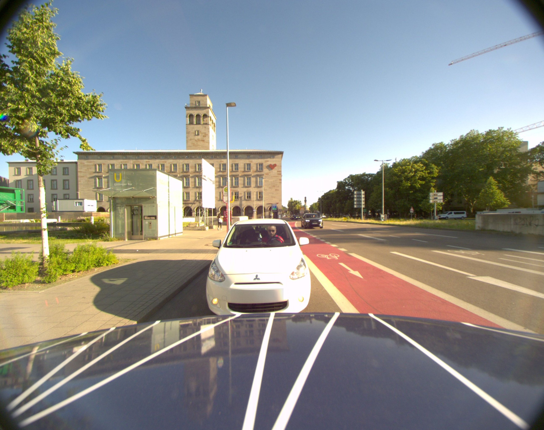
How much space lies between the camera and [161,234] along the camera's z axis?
11936 millimetres

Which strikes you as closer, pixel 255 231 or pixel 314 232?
pixel 255 231

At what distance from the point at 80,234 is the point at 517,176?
281ft

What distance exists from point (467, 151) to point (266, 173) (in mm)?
57487

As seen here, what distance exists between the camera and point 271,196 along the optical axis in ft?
184

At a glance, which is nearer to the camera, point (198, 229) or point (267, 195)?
point (198, 229)

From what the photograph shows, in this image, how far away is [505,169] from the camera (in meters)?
51.4

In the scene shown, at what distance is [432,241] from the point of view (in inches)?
398

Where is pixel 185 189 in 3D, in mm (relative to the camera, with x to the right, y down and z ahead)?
(-25514, -8116, 55581)

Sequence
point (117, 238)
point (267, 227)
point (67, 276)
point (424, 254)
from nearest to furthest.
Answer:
point (267, 227)
point (67, 276)
point (424, 254)
point (117, 238)

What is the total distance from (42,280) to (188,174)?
56.3 m

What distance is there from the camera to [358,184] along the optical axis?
73.9 m

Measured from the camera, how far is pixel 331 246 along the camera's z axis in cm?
953

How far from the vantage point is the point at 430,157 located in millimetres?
62794

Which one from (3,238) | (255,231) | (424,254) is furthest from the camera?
(3,238)

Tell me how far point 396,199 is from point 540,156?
108 feet

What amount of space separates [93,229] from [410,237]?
21.5 m

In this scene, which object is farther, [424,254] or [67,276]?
[424,254]

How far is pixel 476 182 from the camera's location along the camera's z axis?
4951cm

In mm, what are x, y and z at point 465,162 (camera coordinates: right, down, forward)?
(54190, -15274, 53694)

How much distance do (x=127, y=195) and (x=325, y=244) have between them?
37.5 ft

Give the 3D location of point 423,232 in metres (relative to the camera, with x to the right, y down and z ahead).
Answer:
(11.13, 1.14, 14.18)

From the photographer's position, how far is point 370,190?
71875 mm
